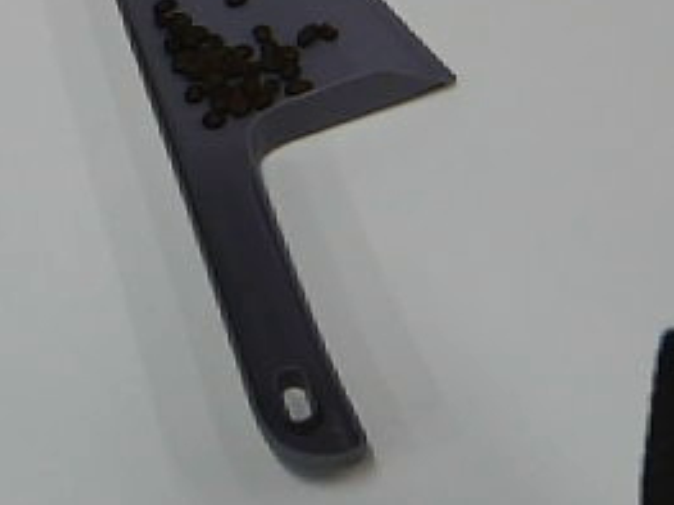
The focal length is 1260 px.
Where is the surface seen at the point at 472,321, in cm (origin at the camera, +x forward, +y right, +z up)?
(42.4, 4.4, -2.2)

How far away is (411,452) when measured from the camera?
1.314ft

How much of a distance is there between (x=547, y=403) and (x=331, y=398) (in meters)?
0.07

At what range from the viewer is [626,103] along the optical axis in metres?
0.47

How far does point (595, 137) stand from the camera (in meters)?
0.46

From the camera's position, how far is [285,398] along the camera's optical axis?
40.8 cm

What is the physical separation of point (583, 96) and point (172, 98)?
6.22 inches

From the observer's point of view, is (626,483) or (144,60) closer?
(626,483)

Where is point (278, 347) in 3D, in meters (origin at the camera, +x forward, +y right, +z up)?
(0.419, -0.019, -0.031)

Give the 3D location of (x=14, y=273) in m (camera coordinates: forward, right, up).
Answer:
(0.454, -0.116, -0.007)

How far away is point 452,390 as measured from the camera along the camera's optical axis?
1.348 ft

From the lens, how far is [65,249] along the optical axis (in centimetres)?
45.8

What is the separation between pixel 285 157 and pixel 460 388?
11.3cm

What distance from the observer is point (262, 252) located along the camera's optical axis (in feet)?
1.45

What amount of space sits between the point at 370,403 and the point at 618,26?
0.18 meters

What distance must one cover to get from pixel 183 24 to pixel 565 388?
0.722 feet

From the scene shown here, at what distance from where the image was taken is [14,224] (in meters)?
0.47

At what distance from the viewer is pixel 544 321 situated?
16.59 inches

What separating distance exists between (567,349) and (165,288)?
5.40 inches
